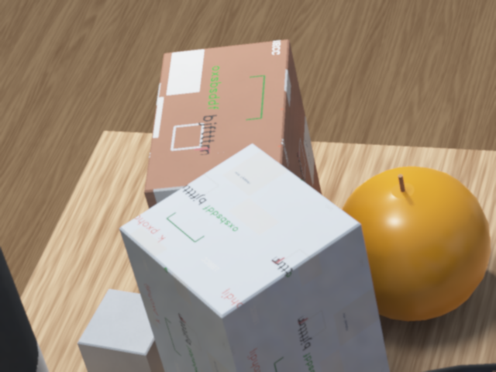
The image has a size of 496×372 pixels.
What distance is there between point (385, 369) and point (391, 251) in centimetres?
13.1

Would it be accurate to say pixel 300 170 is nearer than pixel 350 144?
Yes

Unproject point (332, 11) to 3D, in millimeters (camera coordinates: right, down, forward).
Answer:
(107, -223, 2260)

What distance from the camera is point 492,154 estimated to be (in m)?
1.011

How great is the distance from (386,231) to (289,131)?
0.089m

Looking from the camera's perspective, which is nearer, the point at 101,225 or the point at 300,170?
the point at 300,170

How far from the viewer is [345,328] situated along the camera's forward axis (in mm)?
726

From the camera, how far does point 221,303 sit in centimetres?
68.1

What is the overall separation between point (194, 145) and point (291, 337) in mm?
135

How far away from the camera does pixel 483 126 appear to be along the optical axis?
204.2 cm

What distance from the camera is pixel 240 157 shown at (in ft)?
2.437

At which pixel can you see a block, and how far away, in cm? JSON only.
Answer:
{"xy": [120, 336], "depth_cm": 90.2}

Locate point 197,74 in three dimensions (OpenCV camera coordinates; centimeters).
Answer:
(-2.4, -5.4, 84.8)

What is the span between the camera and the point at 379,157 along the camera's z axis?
1.027 meters

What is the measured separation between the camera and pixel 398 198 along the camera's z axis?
0.888 m

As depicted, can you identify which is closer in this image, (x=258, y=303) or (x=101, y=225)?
(x=258, y=303)

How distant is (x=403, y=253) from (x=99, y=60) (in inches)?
56.47

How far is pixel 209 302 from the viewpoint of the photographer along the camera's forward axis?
0.683m
